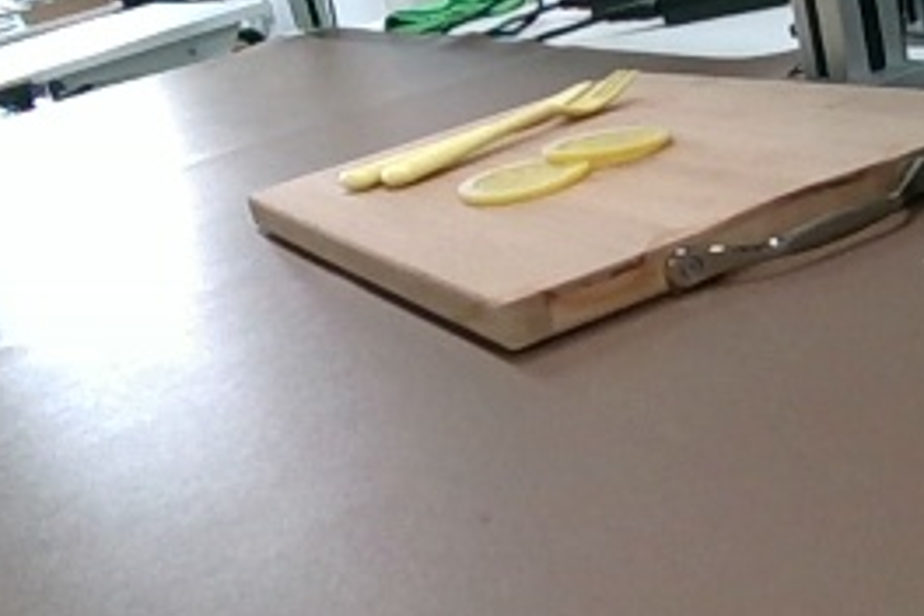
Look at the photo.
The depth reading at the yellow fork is 645mm.
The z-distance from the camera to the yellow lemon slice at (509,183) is 583mm.
